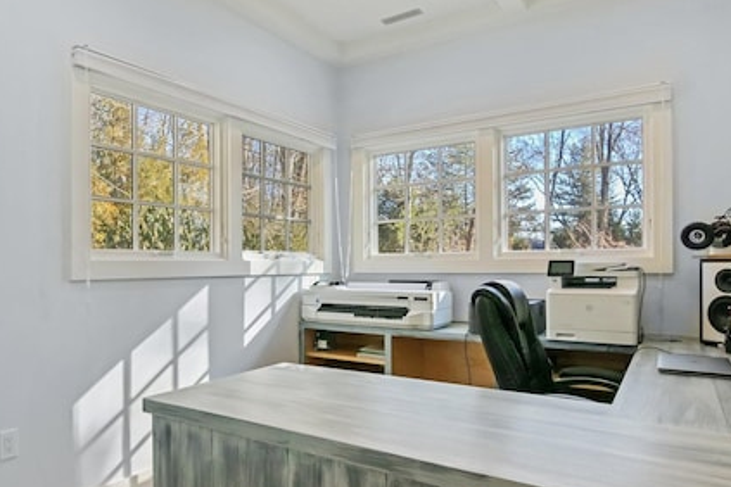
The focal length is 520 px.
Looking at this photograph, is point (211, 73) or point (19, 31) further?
point (211, 73)

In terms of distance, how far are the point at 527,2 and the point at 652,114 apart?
976 millimetres

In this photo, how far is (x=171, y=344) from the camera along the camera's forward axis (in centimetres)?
265

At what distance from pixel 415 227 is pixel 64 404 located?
100 inches

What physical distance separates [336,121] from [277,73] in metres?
0.72

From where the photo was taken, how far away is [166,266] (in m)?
2.63

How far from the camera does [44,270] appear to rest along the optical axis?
209 cm

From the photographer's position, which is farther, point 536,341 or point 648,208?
point 648,208

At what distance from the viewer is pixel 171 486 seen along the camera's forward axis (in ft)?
3.64

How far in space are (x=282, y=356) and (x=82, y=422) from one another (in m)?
1.44

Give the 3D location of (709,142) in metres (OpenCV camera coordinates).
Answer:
(1.78, -0.52, 2.93)

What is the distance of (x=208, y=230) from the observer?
119 inches

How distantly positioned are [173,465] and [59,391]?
4.45 feet

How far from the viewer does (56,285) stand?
2135mm

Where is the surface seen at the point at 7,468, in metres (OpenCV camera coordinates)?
(-1.43, 0.90, 1.92)

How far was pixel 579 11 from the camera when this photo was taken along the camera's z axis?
129 inches

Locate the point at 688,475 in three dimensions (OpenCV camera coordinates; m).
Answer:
(0.47, 0.34, 0.78)

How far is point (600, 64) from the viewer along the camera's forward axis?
3.22 m

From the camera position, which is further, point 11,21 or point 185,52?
point 185,52

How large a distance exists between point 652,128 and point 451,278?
1432 millimetres

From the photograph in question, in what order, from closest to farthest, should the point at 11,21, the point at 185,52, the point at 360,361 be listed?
the point at 11,21, the point at 185,52, the point at 360,361

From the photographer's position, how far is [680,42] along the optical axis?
302 centimetres

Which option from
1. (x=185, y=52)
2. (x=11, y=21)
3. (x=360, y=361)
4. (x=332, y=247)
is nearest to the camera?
(x=11, y=21)
